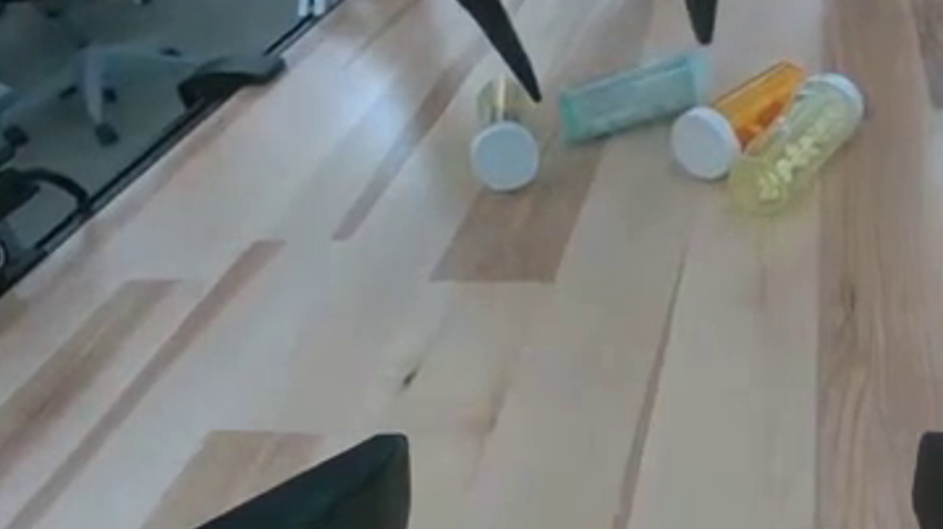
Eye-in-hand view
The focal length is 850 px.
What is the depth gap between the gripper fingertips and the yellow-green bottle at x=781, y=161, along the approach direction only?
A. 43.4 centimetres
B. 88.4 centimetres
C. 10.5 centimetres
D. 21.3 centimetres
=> D
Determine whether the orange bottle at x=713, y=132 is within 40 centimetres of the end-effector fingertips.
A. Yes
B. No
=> A
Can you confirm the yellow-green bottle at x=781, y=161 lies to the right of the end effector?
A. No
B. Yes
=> B
